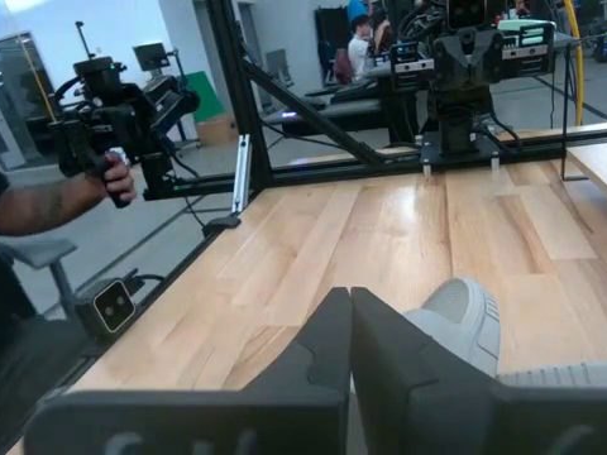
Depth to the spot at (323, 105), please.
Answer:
107.6 centimeters
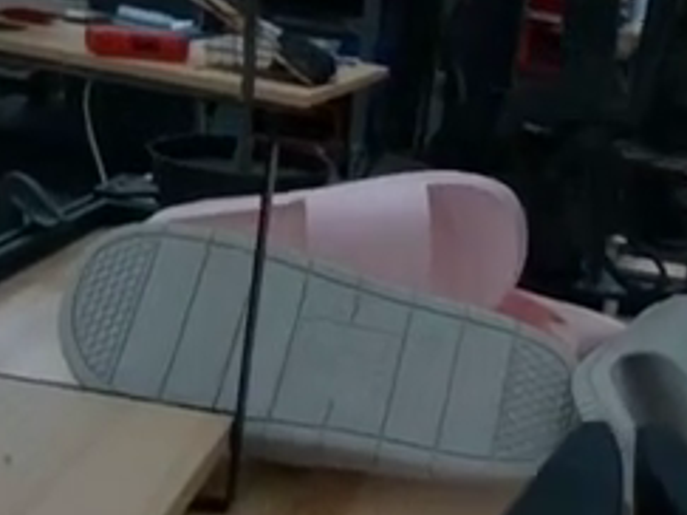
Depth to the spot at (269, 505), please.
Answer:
43.5 centimeters
